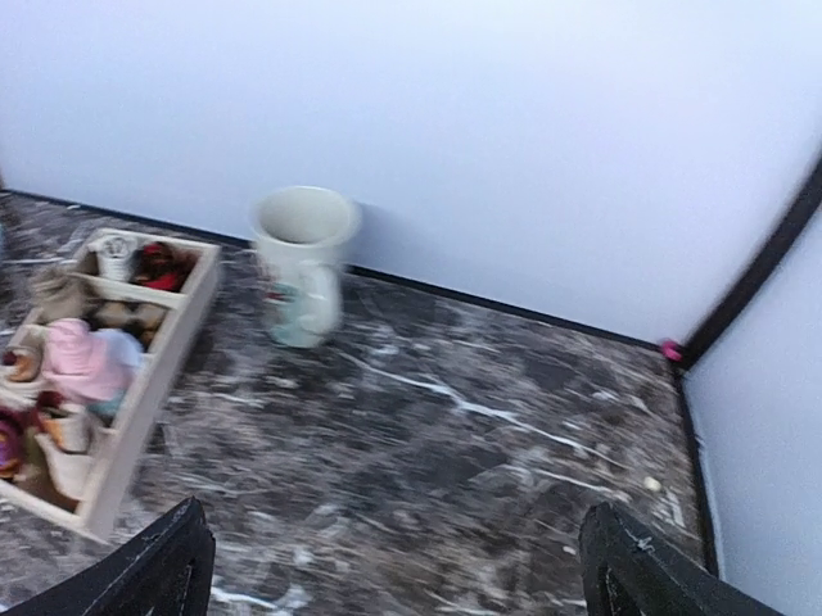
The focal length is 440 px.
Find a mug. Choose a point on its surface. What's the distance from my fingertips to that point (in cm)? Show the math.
Where the fingertips would meet: at (400, 532), depth ≈ 9.4 cm
Mug: at (306, 225), depth ≈ 40.4 cm
Forward = object depth − fingertip depth = 40.4 − 9.4 = 31.0 cm
Right of the fingertips ≈ -8.8 cm
Down from the fingertips ≈ -13.1 cm
Straight-line distance = √(forward² + right² + down²) = √(31.0² + (-8.8)² + (-13.1)²) = 34.8 cm
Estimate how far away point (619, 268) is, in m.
0.491
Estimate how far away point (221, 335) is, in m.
0.428
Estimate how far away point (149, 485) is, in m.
0.306
